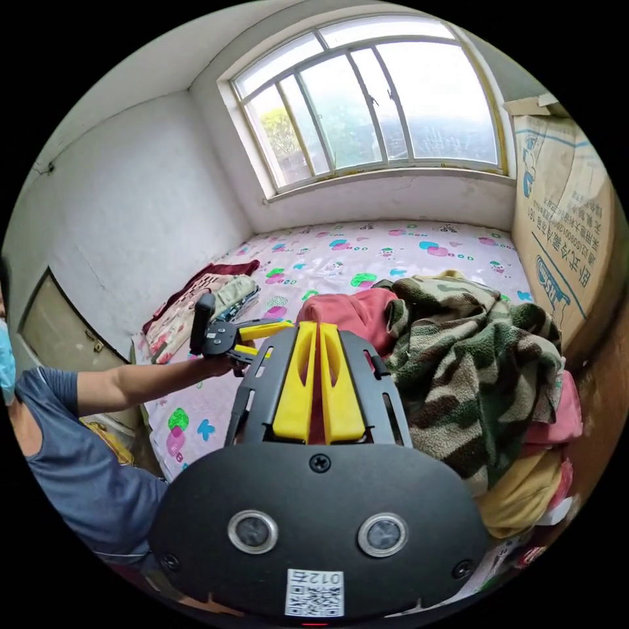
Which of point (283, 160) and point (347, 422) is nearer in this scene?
point (347, 422)

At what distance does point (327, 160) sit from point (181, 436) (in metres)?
2.820

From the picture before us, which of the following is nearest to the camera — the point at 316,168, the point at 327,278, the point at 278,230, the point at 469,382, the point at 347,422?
the point at 347,422

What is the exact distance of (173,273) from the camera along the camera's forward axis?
6.954 ft

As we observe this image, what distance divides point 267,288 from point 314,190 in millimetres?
1431

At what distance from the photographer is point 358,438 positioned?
0.058m

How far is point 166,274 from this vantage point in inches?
79.96

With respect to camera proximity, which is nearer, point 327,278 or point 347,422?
point 347,422

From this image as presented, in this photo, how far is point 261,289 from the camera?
141.6 cm

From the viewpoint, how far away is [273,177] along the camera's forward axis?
7.241ft

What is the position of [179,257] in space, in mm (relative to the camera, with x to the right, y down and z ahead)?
(-1970, -879, 2120)

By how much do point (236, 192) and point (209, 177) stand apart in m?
0.531

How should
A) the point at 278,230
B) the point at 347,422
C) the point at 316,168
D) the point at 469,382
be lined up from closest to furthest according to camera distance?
the point at 347,422 → the point at 469,382 → the point at 316,168 → the point at 278,230

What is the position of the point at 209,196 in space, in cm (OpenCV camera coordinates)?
(-163.2, -185.8, 217.2)

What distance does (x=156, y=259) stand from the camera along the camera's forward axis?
6.118ft

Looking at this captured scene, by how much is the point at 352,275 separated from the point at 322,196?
1.390m

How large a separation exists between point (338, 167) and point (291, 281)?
1667 millimetres

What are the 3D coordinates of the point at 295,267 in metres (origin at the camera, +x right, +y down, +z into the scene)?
(-0.182, -0.429, 1.512)

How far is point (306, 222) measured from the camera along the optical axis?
2317mm

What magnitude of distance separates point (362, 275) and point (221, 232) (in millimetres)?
2530

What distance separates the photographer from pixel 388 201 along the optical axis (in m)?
1.589

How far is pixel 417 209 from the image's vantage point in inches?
58.42

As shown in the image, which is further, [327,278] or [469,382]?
[327,278]
